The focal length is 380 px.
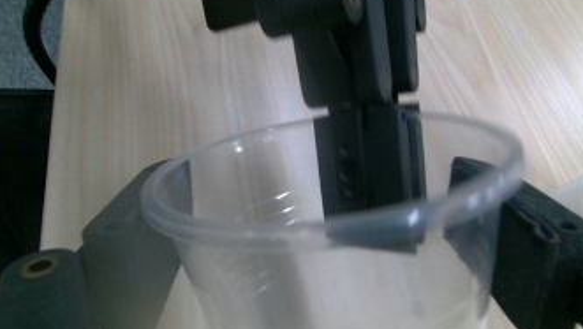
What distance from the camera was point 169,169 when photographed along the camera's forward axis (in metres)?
0.093

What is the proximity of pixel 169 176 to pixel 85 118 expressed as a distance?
4.50 inches

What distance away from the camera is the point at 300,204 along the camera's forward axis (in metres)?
0.167

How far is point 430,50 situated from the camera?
0.253 m

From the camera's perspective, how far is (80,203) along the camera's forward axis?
0.161 meters

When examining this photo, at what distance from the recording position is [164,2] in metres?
0.224

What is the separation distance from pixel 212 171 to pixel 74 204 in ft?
0.256

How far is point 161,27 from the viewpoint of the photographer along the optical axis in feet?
0.704

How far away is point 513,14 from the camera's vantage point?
292 mm

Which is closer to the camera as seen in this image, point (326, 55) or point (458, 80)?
point (326, 55)

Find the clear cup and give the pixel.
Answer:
[337, 236]

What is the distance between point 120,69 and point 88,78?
0.052ft

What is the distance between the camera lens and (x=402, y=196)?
0.310 feet

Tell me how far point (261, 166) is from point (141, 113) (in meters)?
0.076

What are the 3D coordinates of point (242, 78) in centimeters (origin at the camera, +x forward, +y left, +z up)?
(21.0, 2.7, 4.8)

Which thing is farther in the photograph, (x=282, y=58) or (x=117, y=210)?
(x=282, y=58)

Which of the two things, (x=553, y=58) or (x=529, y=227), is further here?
(x=553, y=58)

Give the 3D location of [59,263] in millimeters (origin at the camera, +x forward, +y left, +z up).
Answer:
(63, 39, -16)
